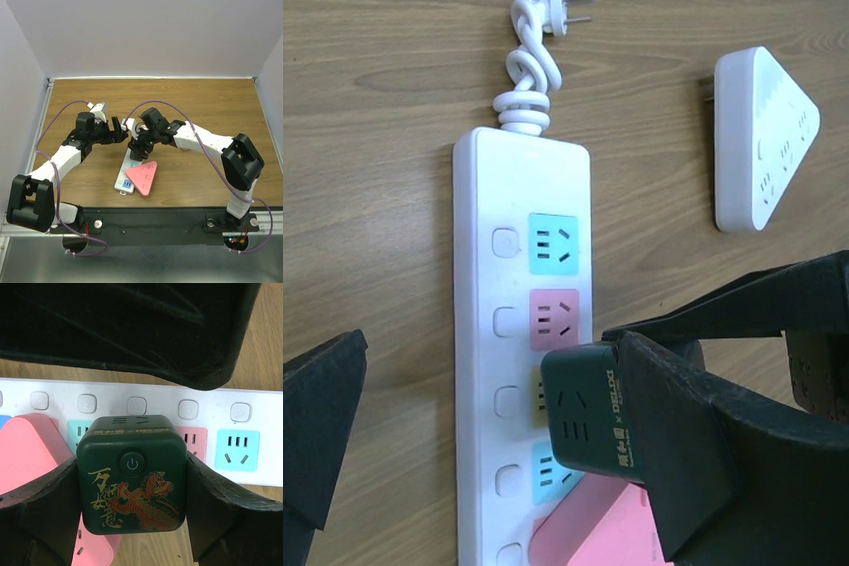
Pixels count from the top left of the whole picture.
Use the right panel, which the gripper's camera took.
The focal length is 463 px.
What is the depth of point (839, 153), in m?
0.487
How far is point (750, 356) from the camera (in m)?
0.396
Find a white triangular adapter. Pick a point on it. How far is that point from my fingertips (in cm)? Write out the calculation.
Where the fingertips would meet: pixel (490, 339), depth ≈ 14.9 cm
White triangular adapter: pixel (763, 136), depth ≈ 34.6 cm
Forward = object depth - fingertip depth = 34.6 - 14.9 = 19.7 cm
Right of the fingertips ≈ 19.9 cm
Down from the fingertips ≈ -13.2 cm
Total distance = √(forward² + right² + down²) = √(19.7² + 19.9² + (-13.2)²) = 31.0 cm
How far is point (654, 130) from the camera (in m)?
0.345
